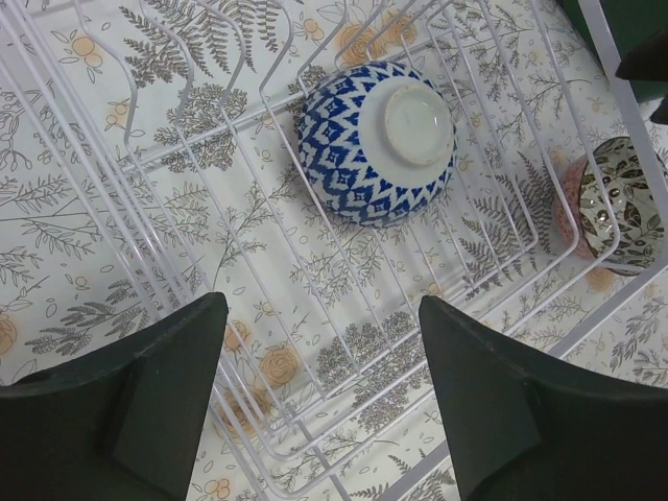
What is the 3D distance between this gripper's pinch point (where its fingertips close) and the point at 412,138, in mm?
139

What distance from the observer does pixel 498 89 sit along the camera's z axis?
1.196 ft

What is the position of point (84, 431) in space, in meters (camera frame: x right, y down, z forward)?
(-0.038, 0.028, 0.064)

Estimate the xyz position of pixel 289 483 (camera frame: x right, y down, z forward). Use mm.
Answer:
(-26, 168, 297)

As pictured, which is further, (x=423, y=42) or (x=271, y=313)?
(x=423, y=42)

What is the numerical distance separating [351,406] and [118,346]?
249 millimetres

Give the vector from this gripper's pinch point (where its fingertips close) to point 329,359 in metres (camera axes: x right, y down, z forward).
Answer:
(0.004, 0.061, 0.158)

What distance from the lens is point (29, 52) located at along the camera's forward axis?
9.70 inches

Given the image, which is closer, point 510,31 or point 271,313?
point 271,313

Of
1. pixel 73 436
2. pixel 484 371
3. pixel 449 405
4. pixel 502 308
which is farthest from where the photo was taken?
pixel 502 308

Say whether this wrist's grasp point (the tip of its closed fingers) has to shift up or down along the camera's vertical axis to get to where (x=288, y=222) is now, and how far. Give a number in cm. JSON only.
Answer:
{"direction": "up", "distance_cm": 4.1}

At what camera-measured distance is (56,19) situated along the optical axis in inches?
9.86

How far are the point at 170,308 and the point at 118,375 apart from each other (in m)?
0.205

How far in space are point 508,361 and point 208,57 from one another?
278mm

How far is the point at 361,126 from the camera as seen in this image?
24.3 centimetres

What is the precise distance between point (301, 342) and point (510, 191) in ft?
0.759

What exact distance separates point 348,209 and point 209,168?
0.099m

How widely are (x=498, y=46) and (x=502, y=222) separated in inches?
6.16

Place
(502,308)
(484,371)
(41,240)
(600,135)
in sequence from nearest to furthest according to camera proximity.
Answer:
(484,371), (41,240), (502,308), (600,135)

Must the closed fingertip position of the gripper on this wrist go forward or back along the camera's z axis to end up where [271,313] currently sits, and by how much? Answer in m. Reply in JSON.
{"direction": "forward", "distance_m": 0.145}

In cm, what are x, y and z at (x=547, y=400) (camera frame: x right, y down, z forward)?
(3.6, 2.4, 6.6)

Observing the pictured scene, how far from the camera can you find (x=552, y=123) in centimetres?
38.6

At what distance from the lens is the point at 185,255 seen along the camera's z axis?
275mm

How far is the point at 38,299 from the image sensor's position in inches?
9.67

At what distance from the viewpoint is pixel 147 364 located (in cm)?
8.7

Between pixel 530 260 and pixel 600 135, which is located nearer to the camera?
pixel 530 260

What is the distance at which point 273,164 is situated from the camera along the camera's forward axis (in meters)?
0.296
